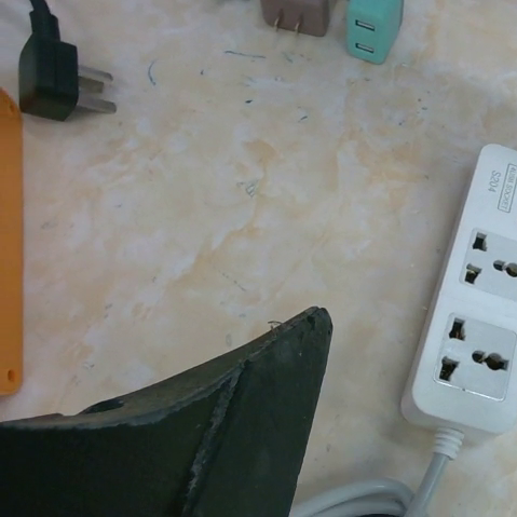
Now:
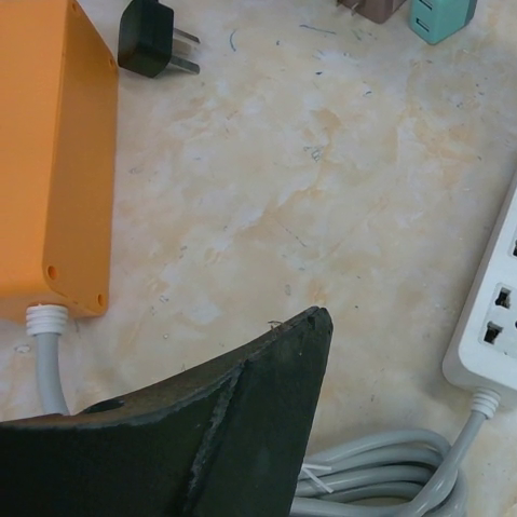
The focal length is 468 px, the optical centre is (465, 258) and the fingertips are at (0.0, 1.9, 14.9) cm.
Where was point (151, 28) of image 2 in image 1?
[51, 69]
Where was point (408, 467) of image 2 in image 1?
out of view
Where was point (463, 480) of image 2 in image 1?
out of view
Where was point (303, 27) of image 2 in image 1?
[229, 53]
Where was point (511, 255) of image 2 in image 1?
[462, 281]
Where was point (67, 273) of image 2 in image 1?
out of view
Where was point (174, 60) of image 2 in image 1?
[84, 101]
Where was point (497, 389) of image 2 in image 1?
[457, 427]
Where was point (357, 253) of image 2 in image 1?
[302, 291]
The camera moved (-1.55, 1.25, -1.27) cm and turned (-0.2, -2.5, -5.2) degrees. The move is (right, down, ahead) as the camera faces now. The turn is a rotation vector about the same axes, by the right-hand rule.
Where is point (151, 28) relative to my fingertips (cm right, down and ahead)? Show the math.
In image 1: (51, 69)
Lens distortion: small
Without the rotation = (51, 69) rotated by (0.2, 2.5, 5.2) degrees = (103, 39)
Parallax in x = 103 - 151 = -48 px
Pixels from centre = 103 - 465 = -362 px
Depth = (focal length * move right - pixels from centre * move ahead) / parallax = (468 * (-1.55) - (-362) * (-1.27)) / (-48) = (-725.4 - 459.74) / (-48) = -1185.14 / (-48) = 24.7 cm
Right of the camera ≈ -16.9 cm
Down from the camera ≈ -12.3 cm
Offset = (right, down, depth) - fingertips = (-16.9, -12.3, 24.7) - (0.0, 1.9, 14.9) = (-16.9, -14.2, 9.8) cm
Between the fingers? no
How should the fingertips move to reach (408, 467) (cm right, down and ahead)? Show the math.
In image 1: out of view, so can't triangulate
Estimated depth ≈ 21.4 cm
Right of the camera = (x - centre x) * depth / focal length = (408 - 465) * 21.4 / 468 = -2.6 cm
Down from the camera = (y - centre y) * depth / focal length = (467 - 258) * 21.4 / 468 = 9.6 cm
Offset = (right, down, depth) - fingertips = (-2.6, 9.6, 21.4) - (0.0, 1.9, 14.9) = (-2.6, 7.7, 6.5) cm
Between the fingers? no
